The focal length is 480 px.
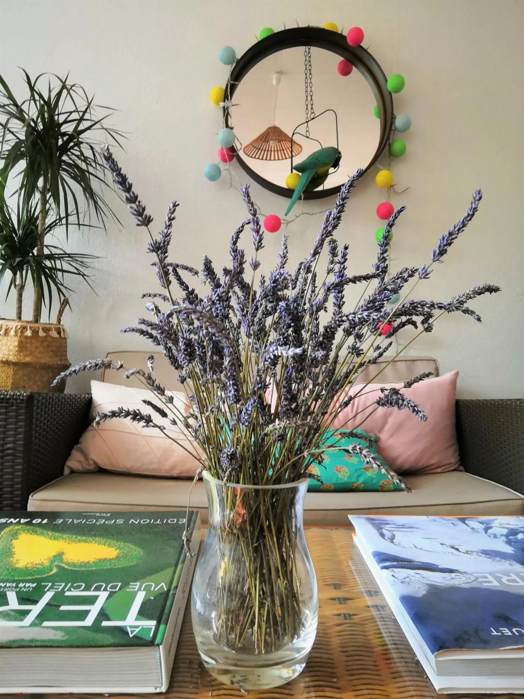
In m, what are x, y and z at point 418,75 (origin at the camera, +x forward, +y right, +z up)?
(2.18, 0.71, 1.24)

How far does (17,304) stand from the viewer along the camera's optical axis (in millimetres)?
1833

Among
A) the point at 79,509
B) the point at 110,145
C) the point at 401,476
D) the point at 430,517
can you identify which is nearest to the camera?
the point at 430,517

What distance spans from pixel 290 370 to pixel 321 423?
3.4 inches

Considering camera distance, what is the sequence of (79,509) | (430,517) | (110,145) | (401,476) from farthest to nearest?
1. (110,145)
2. (401,476)
3. (79,509)
4. (430,517)

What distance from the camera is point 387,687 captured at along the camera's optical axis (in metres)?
0.49

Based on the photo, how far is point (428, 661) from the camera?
19.6 inches

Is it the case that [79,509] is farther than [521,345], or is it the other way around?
[521,345]

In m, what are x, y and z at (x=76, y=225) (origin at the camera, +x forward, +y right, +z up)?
(2.10, -0.81, 0.54)

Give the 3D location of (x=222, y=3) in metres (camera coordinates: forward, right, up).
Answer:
(2.11, -0.17, 1.52)

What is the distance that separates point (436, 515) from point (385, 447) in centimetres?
40

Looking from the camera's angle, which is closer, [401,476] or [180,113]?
[401,476]

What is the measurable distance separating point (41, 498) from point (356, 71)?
6.86 feet

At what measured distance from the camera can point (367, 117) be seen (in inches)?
83.5

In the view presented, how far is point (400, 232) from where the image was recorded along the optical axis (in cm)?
216

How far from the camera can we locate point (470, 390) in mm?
2189

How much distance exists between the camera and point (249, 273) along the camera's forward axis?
81.2 inches

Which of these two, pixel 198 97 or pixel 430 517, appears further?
pixel 198 97

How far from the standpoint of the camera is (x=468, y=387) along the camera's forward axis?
7.18 ft

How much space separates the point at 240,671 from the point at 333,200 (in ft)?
6.46

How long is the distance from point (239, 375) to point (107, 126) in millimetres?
2016

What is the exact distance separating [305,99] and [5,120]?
1335 mm

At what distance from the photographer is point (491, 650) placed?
48 centimetres
